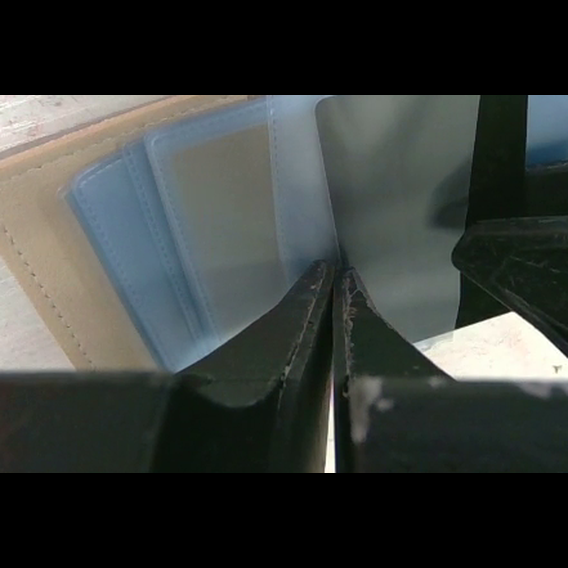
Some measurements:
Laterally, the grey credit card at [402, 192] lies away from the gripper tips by 1.8 centimeters to the right.
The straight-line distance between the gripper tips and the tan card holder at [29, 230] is 7.2 centimeters.
